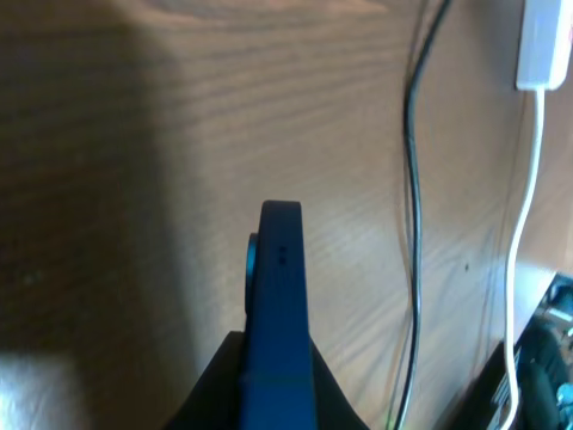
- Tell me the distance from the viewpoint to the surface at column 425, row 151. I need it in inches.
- Depth: 9.0 inches.
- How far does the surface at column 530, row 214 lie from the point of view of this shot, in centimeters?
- I'd say 45.9 centimeters.
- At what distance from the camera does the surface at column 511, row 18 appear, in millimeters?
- About 290 millimeters.
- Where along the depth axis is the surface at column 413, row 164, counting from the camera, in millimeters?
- It's roughly 215 millimeters from the lens.
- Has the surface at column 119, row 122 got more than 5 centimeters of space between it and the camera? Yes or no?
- yes
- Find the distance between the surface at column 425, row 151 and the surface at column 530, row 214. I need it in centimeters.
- I get 31.1 centimeters.
